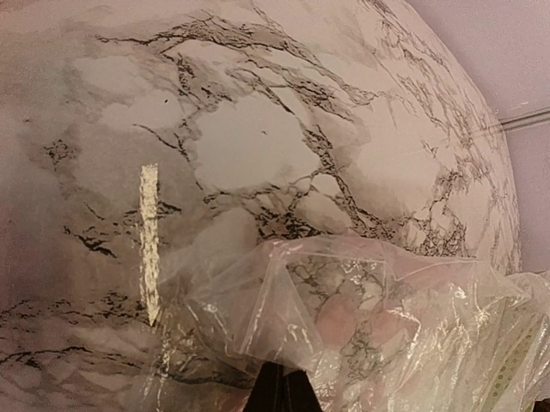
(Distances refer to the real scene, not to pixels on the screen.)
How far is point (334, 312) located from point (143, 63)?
4.97 inches

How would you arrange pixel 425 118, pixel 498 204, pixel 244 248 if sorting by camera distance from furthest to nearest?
pixel 498 204
pixel 425 118
pixel 244 248

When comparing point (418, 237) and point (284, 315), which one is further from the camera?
point (418, 237)

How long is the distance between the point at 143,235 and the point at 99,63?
0.193ft

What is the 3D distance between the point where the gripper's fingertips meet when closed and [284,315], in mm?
17

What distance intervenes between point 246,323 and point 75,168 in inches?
2.88

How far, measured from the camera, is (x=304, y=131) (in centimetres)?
12.6

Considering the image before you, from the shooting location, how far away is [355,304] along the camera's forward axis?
13.2 centimetres

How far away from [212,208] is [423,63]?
277 millimetres

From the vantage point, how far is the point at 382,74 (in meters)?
0.183

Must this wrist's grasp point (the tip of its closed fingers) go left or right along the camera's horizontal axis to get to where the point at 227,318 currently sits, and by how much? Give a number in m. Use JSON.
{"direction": "left", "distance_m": 0.019}

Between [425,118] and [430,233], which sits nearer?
[430,233]

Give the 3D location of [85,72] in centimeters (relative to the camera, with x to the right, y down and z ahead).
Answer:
(-6.2, -4.5, 7.1)

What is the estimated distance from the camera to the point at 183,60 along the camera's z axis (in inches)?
3.66

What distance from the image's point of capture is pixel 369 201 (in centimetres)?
14.8

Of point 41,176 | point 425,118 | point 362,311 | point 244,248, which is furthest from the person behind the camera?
point 425,118

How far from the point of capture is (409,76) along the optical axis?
0.709ft

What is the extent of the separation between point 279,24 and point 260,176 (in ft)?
0.277

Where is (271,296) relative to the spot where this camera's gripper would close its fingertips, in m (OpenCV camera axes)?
(-0.004, -0.023, 0.007)

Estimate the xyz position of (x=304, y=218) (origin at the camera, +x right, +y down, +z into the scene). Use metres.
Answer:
(0.010, 0.003, 0.119)

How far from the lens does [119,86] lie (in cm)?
7.8

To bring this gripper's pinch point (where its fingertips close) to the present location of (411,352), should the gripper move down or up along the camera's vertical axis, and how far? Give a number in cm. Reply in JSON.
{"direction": "down", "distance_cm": 4.0}

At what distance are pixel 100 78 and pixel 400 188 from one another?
167 mm

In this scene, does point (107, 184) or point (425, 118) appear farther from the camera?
point (425, 118)

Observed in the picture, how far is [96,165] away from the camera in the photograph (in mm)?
72

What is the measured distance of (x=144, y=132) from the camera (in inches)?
3.26

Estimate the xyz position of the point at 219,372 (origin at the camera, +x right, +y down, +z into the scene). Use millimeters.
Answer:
(-21, 55, 87)
